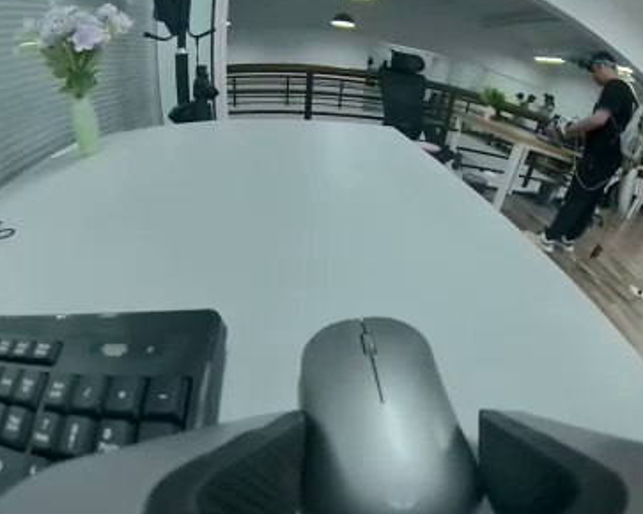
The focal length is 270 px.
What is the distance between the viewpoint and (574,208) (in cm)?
140.0

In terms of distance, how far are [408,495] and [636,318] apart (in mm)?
2292

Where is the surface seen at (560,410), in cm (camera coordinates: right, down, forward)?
(12.9, 8.5, 9.4)

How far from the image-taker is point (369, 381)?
85 mm

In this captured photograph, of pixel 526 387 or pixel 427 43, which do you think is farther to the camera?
pixel 427 43

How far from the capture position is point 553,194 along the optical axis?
233.6 centimetres

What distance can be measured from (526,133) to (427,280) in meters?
2.21

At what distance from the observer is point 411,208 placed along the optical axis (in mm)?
292

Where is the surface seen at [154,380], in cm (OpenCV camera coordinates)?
(-8.0, 5.4, 11.2)

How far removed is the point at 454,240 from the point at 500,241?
56 mm

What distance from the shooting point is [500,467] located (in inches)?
2.13

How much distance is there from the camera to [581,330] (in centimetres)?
13.5

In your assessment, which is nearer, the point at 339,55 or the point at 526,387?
the point at 526,387

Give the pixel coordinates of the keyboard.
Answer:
[22,399]

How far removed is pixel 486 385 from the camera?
0.383 ft

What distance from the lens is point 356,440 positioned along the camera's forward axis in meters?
0.07

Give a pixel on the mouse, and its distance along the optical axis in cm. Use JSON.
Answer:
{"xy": [371, 428], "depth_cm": 7.3}

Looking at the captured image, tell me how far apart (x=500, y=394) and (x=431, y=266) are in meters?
0.12

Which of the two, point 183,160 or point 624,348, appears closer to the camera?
point 624,348
